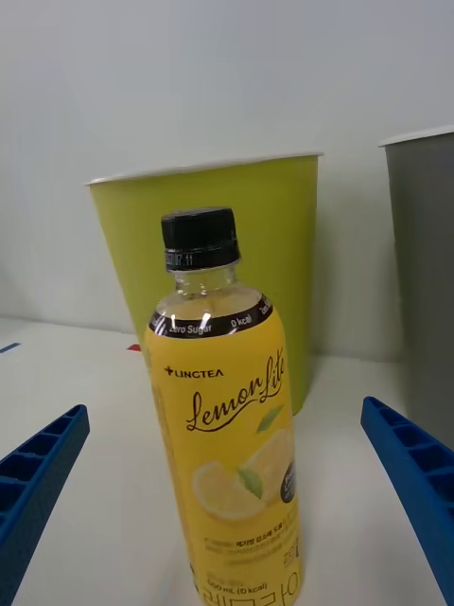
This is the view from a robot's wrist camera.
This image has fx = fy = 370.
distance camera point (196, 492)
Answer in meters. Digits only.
0.160
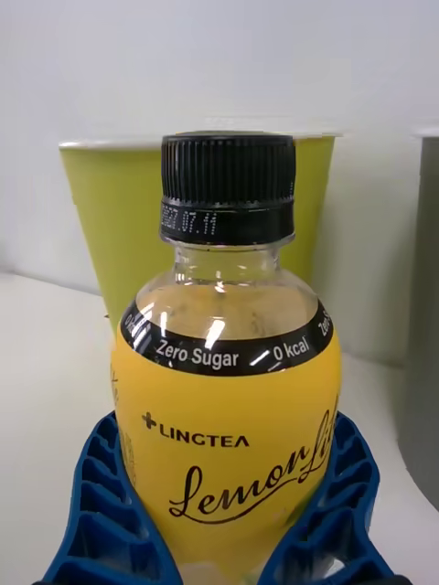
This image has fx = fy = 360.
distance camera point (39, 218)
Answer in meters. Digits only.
0.562
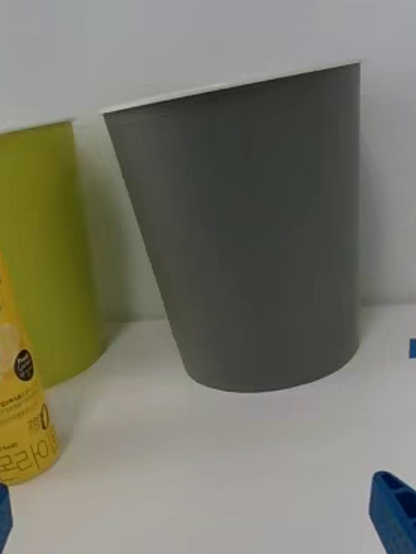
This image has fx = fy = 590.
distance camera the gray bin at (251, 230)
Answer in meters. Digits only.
0.421
